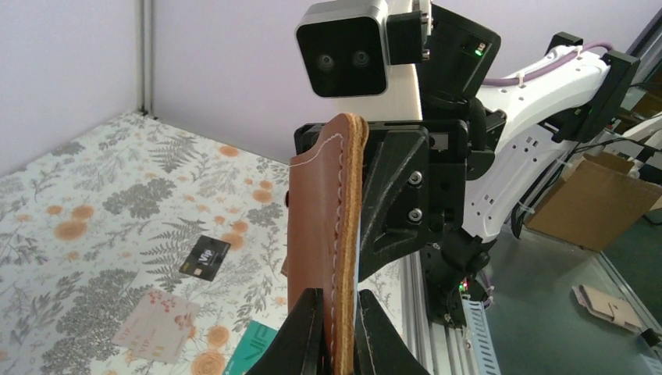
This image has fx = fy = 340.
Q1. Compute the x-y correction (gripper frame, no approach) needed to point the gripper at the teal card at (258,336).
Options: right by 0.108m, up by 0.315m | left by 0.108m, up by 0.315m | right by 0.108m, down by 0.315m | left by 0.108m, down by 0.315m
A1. left by 0.108m, down by 0.315m

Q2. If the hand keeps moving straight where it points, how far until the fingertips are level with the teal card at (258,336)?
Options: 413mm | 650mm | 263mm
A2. 263mm

